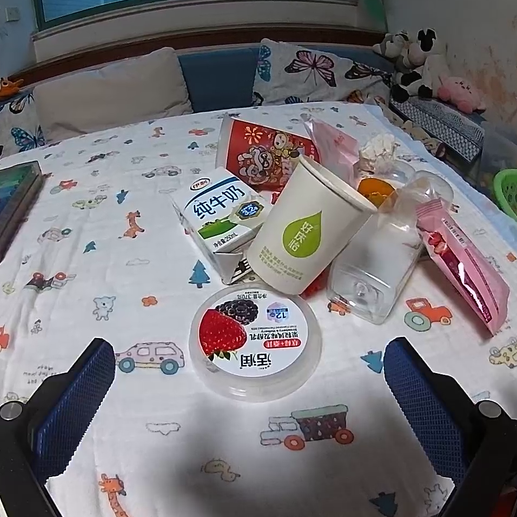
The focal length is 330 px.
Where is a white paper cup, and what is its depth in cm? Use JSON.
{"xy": [317, 212], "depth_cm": 19.8}
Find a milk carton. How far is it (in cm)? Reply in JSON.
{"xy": [218, 210], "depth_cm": 28.2}
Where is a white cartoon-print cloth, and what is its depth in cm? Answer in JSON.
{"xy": [221, 500], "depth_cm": 14.9}
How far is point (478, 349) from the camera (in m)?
0.207
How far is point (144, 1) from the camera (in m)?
1.560
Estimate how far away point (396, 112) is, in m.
1.265
